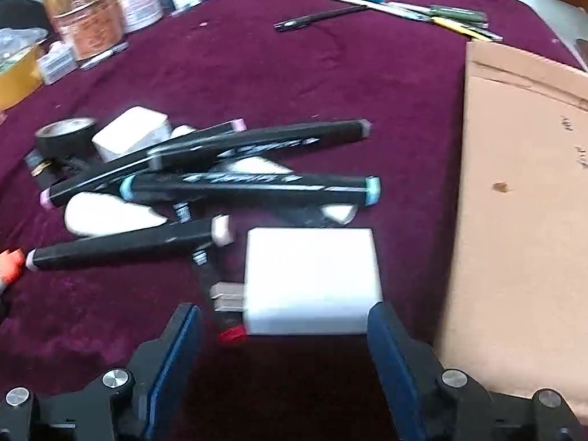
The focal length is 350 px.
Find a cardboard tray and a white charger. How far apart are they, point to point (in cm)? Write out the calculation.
Cardboard tray: pixel (563, 236), depth ≈ 16.0 cm
White charger: pixel (310, 279), depth ≈ 14.2 cm
Difference in the image plane ≈ 15.9 cm
Depth difference = 16.0 − 14.2 = 1.8 cm
Straight-line distance = √(difference in the image plane² + depth difference²) = √(15.9² + 1.8²) = 16.0 cm
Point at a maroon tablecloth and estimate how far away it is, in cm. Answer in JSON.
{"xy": [279, 77], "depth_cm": 29.2}
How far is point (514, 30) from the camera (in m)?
0.353
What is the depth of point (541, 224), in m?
0.168
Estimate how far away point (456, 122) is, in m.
0.238
